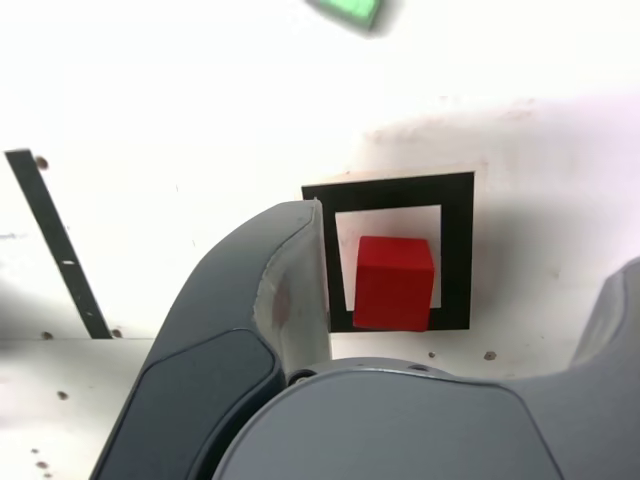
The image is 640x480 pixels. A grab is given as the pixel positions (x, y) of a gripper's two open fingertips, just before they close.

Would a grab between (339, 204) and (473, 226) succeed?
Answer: No

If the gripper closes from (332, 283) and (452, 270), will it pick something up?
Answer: Yes

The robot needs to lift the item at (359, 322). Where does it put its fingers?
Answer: [[339, 269], [443, 277]]

